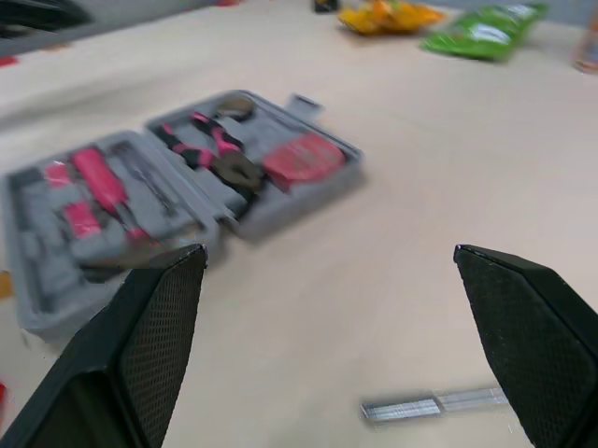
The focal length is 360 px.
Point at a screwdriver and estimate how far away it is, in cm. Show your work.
Pixel: (106, 189)
Endpoints: (99, 204), (124, 186)
Apparent size = √((124 - 99)² + (204 - 186)²) = 31 px
Actual size ≈ 2.4 cm
Depth = focal length × actual size / apparent size = 360 × 2.4 / 31 = 27.9 cm
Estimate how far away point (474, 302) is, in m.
0.09
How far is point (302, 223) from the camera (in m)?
0.25
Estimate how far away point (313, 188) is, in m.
0.26
